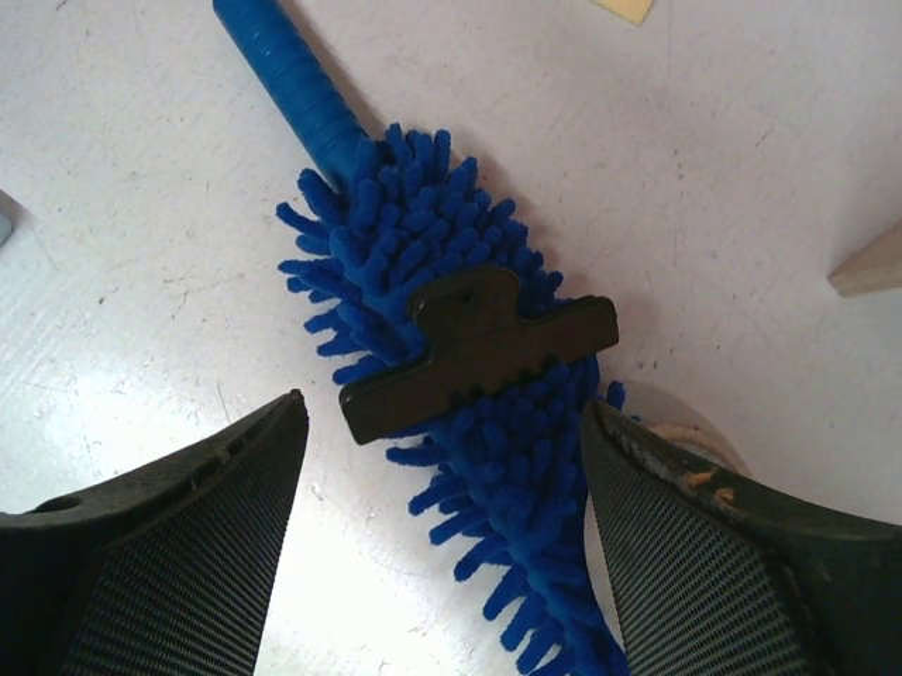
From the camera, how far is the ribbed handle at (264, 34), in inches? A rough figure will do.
8 inches
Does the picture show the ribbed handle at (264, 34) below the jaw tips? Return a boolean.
false
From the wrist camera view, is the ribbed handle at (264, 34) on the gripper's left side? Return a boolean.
true
